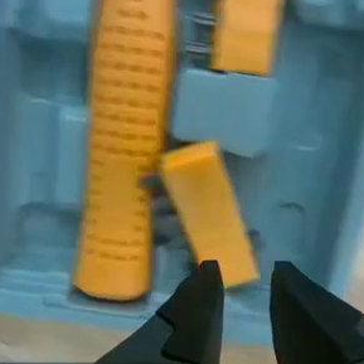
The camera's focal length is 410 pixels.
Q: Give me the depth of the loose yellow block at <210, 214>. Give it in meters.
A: 0.127 meters
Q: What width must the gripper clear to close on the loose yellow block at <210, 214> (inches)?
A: 0.7 inches
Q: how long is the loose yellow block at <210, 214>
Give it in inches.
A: 1.9 inches
